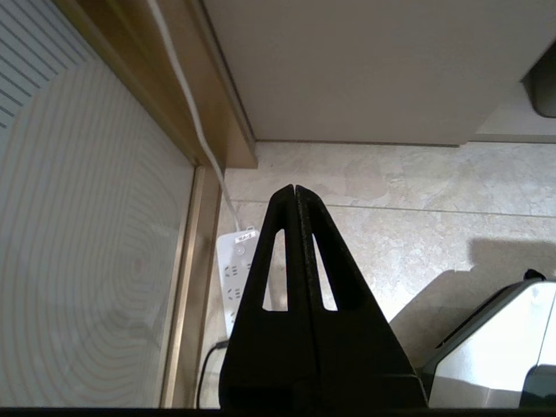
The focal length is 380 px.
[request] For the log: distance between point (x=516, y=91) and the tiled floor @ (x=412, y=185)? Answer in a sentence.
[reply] I'd say 26.2 cm.
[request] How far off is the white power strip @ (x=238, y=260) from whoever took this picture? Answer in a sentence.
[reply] The depth is 73.6 cm.
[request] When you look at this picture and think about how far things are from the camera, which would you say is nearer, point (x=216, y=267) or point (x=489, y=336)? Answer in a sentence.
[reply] That's point (x=489, y=336).
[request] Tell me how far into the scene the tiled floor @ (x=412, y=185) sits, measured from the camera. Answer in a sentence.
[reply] The tiled floor @ (x=412, y=185) sits about 74.6 cm away.
